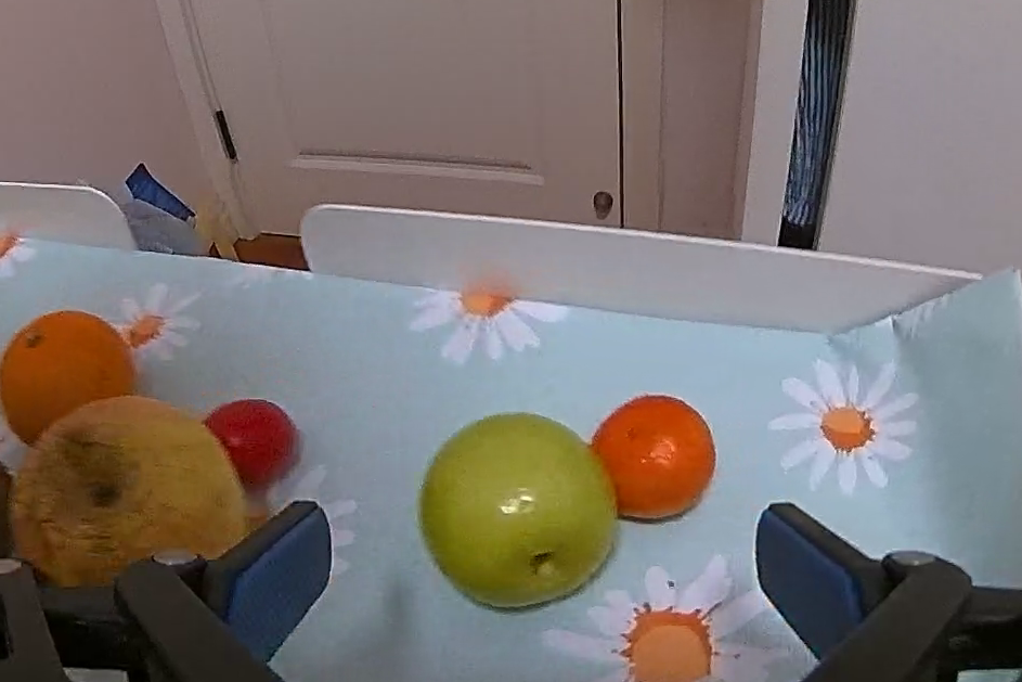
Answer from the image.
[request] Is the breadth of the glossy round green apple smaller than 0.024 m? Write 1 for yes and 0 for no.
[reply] 0
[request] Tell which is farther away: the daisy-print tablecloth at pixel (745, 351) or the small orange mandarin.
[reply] the daisy-print tablecloth
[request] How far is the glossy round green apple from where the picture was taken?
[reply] 0.207 m
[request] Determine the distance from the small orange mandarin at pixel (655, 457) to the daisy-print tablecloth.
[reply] 0.078 m
